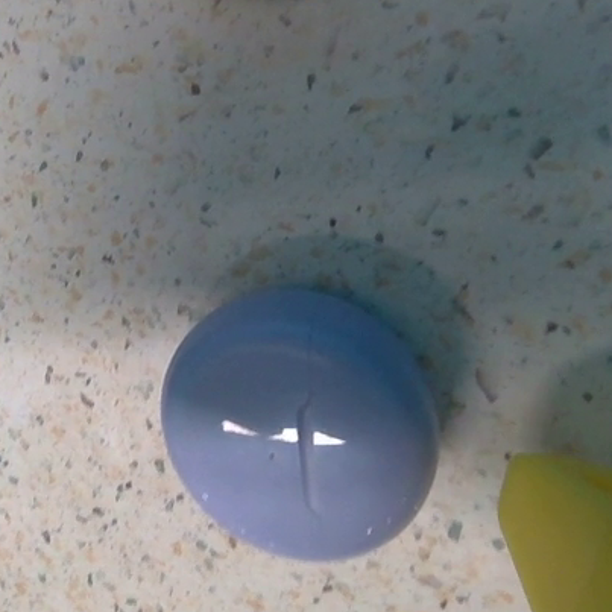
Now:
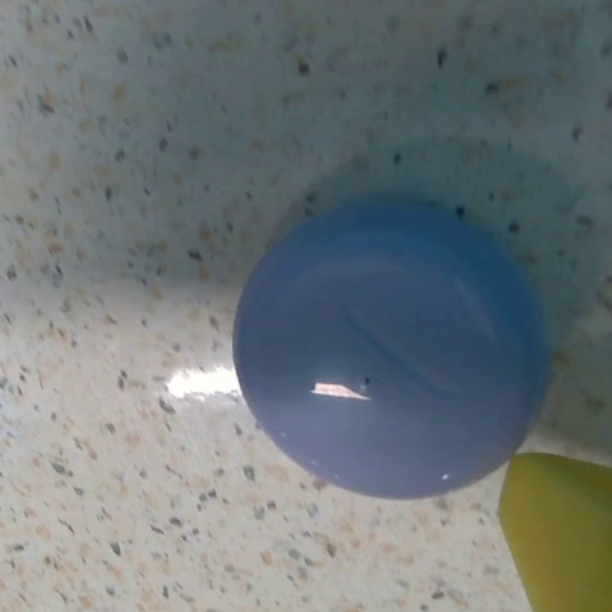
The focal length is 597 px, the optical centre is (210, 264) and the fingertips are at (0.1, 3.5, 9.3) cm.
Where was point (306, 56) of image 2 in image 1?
[197, 78]
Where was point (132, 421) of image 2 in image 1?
[58, 414]
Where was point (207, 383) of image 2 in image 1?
[121, 379]
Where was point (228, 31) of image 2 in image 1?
[132, 54]
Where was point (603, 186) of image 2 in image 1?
[453, 200]
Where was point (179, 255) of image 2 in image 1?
[95, 259]
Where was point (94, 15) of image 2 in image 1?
[20, 39]
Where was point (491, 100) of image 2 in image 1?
[354, 120]
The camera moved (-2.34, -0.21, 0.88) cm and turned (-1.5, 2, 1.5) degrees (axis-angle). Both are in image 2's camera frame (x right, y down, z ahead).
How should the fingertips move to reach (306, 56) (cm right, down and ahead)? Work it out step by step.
Match in image 1: (197, 78)
Lens distortion: small
Corrected for the turn = (197, 78) rotated by (1.5, -2, -1.5) degrees = (171, 61)
Disparity in x = 171 - 306 = -135 px
Pixels from centre = 171 - 210 = -39 px
Depth = (focal length * move right - pixels from centre * move ahead) / disparity = (597 * (-2.34) - (-39) * 0.88) / (-135) = (-1396.98 - (-34.32)) / (-135) = -1362.66 / (-135) = 10.1 cm
Right of the camera = (x - centre x) * depth / focal length = (306 - 210) * 10.1 / 597 = 1.6 cm
Down from the camera = (y - centre y) * depth / focal length = (56 - 264) * 10.1 / 597 = -3.5 cm
From the fingertips = (right, down, depth) - fingertips = (1.6, -3.5, 10.1) - (0.1, 3.5, 9.3) = (1.5, -7.0, 0.8) cm
Would closing now pinch that exact spot? no
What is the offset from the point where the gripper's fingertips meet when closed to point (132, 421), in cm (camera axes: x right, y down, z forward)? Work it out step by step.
Match in image 1: (58, 414)
Lens distortion: small
Corrected for the turn = (58, 414) rotated by (1.5, -2, -1.5) degrees = (40, 403)
Disparity in x = 40 - 132 = -92 px
Pixels from centre = 40 - 210 = -170 px
Depth = (focal length * move right - pixels from centre * move ahead) / disparity = (597 * (-2.34) - (-170) * 0.88) / (-92) = (-1396.98 - (-149.6)) / (-92) = -1247.38 / (-92) = 13.6 cm
Right of the camera = (x - centre x) * depth / focal length = (132 - 210) * 13.6 / 597 = -1.8 cm
Down from the camera = (y - centre y) * depth / focal length = (421 - 264) * 13.6 / 597 = 3.6 cm
From the fingertips = (right, down, depth) - fingertips = (-1.8, 3.6, 13.6) - (0.1, 3.5, 9.3) = (-1.9, 0.1, 4.3) cm
Would closing now pinch that exact spot? no
